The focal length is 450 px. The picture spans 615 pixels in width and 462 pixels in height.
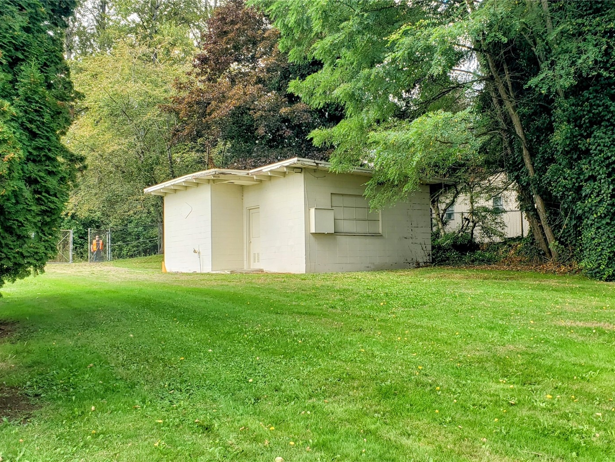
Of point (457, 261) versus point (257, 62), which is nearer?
point (457, 261)

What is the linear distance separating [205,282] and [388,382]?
7604 millimetres

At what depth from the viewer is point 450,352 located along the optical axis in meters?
4.41

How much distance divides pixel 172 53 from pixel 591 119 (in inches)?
826

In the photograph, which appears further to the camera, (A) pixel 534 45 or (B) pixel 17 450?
(A) pixel 534 45

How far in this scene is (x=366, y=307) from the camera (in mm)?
6797

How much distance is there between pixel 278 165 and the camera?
1268cm

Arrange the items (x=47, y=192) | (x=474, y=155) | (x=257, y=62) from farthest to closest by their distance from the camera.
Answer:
(x=257, y=62), (x=474, y=155), (x=47, y=192)

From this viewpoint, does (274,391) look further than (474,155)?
No

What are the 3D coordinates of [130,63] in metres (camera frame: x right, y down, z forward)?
(-8.12, -7.69, 21.40)

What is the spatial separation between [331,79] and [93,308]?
8536mm

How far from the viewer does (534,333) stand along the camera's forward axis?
16.2 feet

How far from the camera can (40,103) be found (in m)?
4.62

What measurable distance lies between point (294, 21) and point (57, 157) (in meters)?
8.59

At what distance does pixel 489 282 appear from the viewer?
9365mm

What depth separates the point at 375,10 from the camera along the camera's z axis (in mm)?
10942

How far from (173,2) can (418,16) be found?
21.7m

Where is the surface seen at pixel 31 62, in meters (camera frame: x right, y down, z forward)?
(-2.66, -1.62, 4.54)

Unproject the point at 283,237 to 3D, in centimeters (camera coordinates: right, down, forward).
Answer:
(-70, 20, 1365)

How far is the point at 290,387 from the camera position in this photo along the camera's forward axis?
3679mm

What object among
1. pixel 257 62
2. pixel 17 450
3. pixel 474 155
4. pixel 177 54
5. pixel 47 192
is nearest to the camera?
pixel 17 450

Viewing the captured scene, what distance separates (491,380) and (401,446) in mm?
1367

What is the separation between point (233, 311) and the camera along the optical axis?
673 cm
